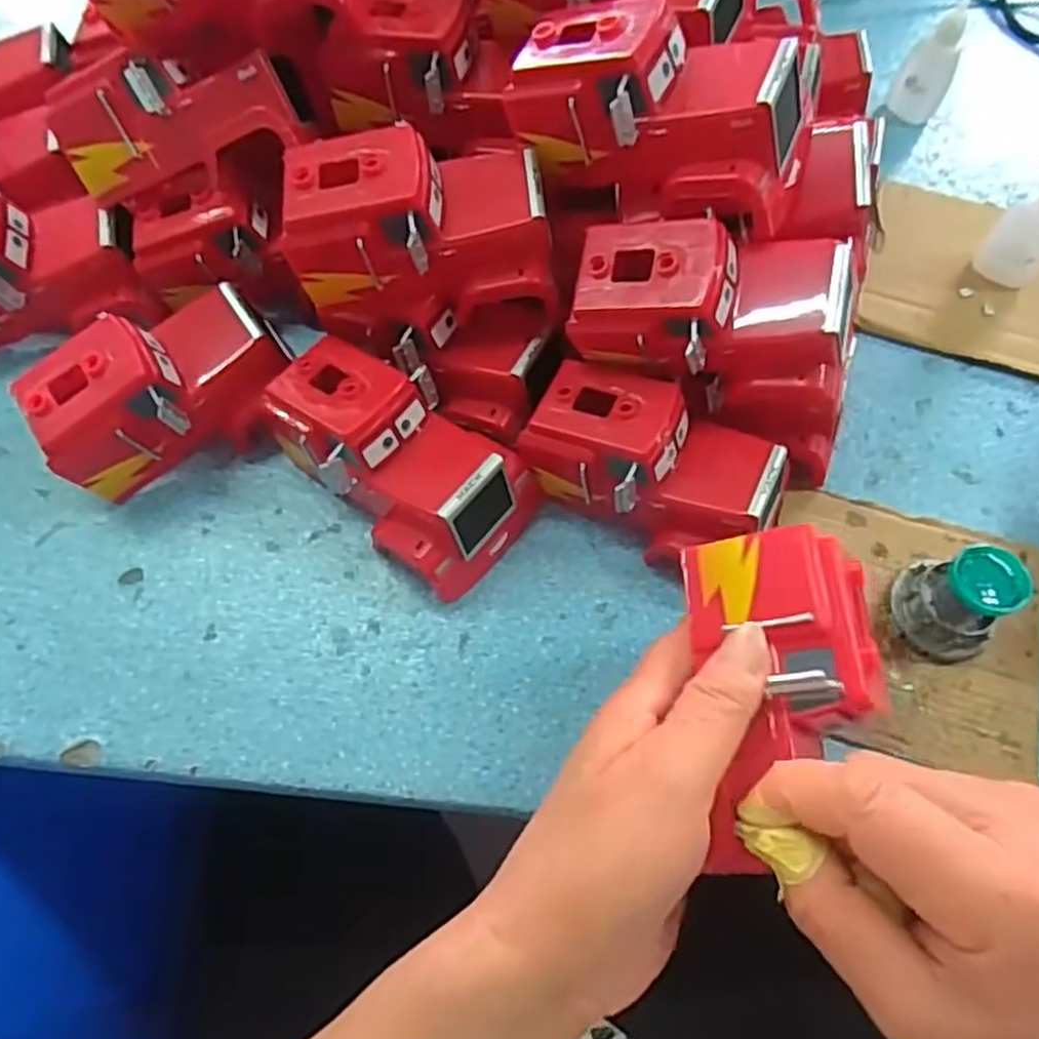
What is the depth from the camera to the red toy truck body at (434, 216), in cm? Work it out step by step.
Edge pixels: (280, 236), (552, 236)
Real span across the view: about 12.3 cm
Span in pixels = 552 - 280 = 272 px
Focal length: about 760 px
Distance = focal length * real span / span in pixels = 760 * 12.3 / 272 = 34.4 cm
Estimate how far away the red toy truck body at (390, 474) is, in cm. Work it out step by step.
Edge pixels: (282, 372), (506, 552)
Real span across the view: about 13.6 cm
Span in pixels = sqrt((506 - 282)^2 + (552 - 372)^2) = 287 px
Distance = focal length * real span / span in pixels = 760 * 13.6 / 287 = 36.0 cm
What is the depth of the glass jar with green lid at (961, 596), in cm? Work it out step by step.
Edge pixels: (887, 597), (1033, 597)
Real span across the view: about 6.6 cm
Span in pixels = 1033 - 887 = 146 px
Distance = focal length * real span / span in pixels = 760 * 6.6 / 146 = 34.4 cm
